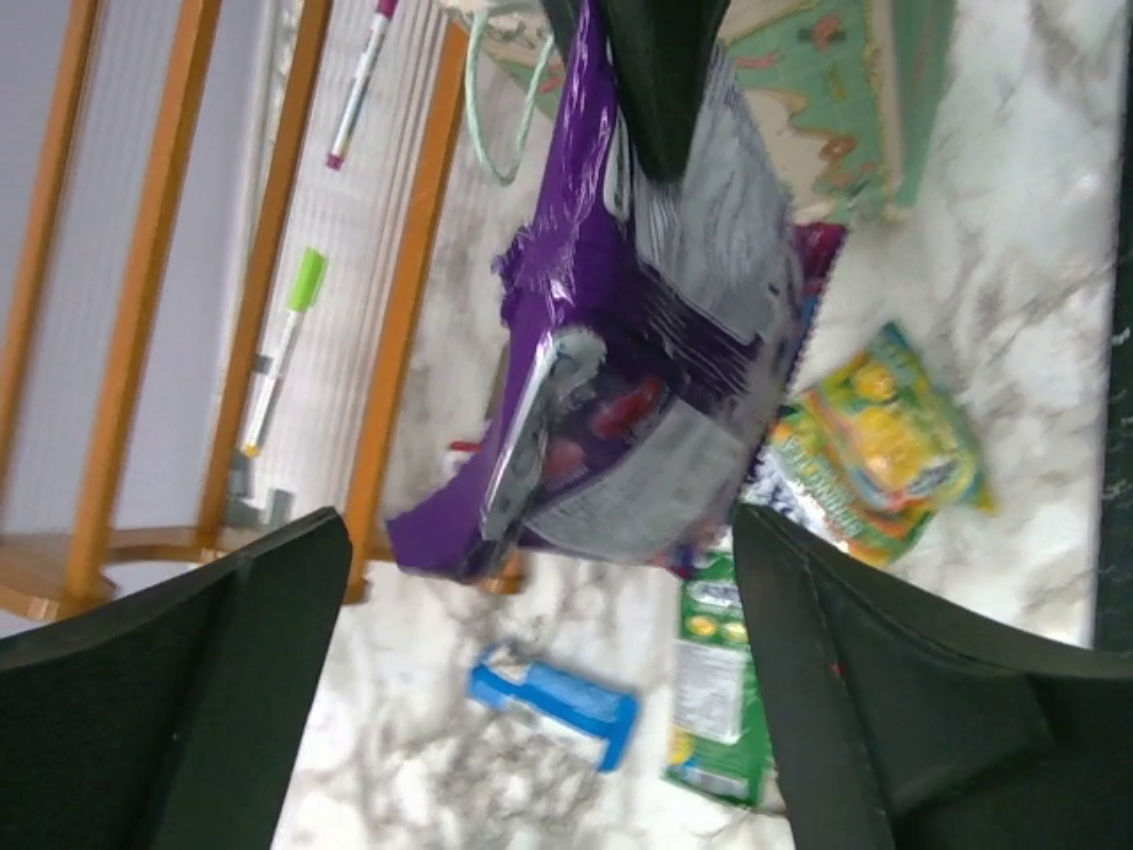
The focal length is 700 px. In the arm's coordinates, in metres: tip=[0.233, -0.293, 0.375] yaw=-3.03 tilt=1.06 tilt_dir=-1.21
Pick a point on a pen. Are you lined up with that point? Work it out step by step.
Pen: pixel (340, 151)
Going straight down, the gripper lands at: (539, 520)
Offset right in the picture ≈ -0.230 m
Offset up in the picture ≈ 0.234 m
Picture right, in the arm's axes = (cos(yaw), sin(yaw)) = (cos(-3.03), sin(-3.03)) = (-0.994, -0.111)
Picture up, in the arm's axes = (-sin(yaw), cos(yaw)) = (0.111, -0.994)
Move = offset right × picture right + offset up × picture up = -0.230 × (-0.994, -0.111) + 0.234 × (0.111, -0.994) = (0.255, -0.207) m
Goal = tip + move = (0.233, -0.293) + (0.255, -0.207) = (0.488, -0.500) m
Length of the move = √(0.255² + (-0.207)²) = 0.328 m
Lined up (within 0.02 m)? 0.328 ≥ 0.02, so no
